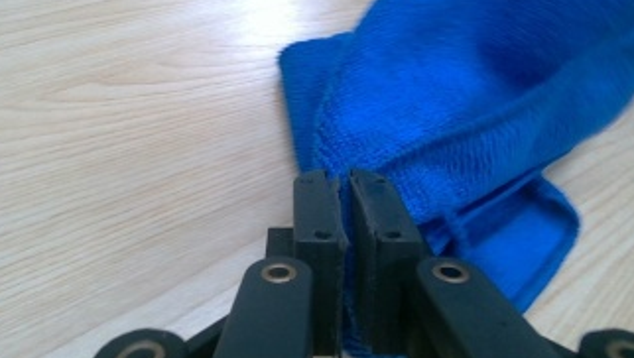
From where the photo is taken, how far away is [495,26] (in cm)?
18.9

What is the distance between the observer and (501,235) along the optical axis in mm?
169

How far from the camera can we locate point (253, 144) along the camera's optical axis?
179 millimetres

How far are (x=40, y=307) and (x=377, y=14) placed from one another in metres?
0.168

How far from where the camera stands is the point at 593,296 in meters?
0.165

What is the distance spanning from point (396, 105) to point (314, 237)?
0.107m

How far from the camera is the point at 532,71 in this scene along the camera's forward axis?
0.192 metres

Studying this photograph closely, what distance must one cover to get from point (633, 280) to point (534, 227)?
0.042 m

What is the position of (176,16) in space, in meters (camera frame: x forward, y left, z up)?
(0.219, 0.074, 0.085)

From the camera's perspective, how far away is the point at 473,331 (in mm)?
59

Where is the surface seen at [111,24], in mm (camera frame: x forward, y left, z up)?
(207, 103, 78)

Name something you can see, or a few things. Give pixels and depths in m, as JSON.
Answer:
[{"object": "blue cloth", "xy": [489, 93], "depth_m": 0.187}]

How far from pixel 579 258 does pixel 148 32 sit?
0.719 feet

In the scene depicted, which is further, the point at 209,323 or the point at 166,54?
the point at 166,54

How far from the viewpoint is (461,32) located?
7.48 inches

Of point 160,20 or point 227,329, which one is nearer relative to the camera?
point 227,329

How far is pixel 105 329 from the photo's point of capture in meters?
0.127
